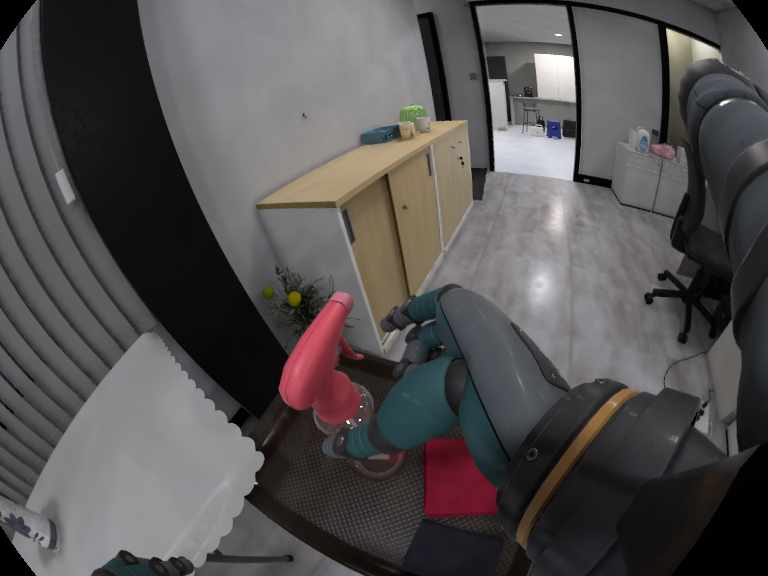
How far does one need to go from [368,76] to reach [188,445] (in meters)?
1.943

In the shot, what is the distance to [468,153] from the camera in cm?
199.6

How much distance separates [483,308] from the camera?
11.2 cm

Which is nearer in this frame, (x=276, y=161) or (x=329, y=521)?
(x=329, y=521)

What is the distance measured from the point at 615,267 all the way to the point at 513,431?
2004mm

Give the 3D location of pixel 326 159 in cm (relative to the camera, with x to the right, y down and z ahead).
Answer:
(-29.8, -66.5, 128.1)

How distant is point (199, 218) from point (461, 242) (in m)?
1.661

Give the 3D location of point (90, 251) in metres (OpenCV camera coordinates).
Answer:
(-0.808, -0.100, 0.428)

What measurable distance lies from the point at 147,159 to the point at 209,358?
62.0cm

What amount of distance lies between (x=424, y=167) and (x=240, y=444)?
4.524 feet

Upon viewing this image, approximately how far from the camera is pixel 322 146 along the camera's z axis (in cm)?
123.3

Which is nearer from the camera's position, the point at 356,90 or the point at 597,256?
the point at 356,90

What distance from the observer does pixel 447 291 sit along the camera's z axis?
14.0 centimetres

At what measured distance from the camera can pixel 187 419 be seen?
337mm

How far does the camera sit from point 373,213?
103.5cm

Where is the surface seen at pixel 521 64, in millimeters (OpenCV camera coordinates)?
(3961, -6438, 5243)

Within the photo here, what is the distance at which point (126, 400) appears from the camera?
1.228 feet

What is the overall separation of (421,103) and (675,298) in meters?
2.529

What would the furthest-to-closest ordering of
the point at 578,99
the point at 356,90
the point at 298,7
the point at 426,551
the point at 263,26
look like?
the point at 578,99, the point at 356,90, the point at 298,7, the point at 263,26, the point at 426,551

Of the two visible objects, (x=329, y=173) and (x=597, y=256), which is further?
(x=597, y=256)

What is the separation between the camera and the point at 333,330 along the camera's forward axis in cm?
18.3

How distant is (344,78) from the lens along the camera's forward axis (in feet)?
3.984

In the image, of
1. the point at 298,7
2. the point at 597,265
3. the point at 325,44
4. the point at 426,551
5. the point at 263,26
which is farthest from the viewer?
the point at 597,265
